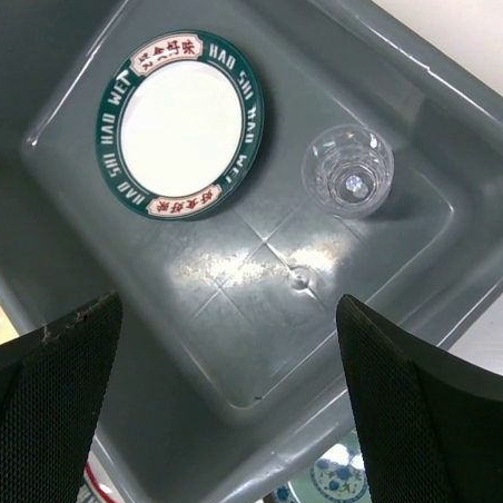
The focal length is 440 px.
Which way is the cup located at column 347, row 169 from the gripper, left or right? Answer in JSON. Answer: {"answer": "right"}
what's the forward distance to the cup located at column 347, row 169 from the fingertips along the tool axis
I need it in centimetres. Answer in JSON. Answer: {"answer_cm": 18.9}
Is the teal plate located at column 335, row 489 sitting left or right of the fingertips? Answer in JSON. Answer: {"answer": "right"}
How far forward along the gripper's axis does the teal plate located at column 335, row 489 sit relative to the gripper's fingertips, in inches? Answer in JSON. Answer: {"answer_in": 0.3}
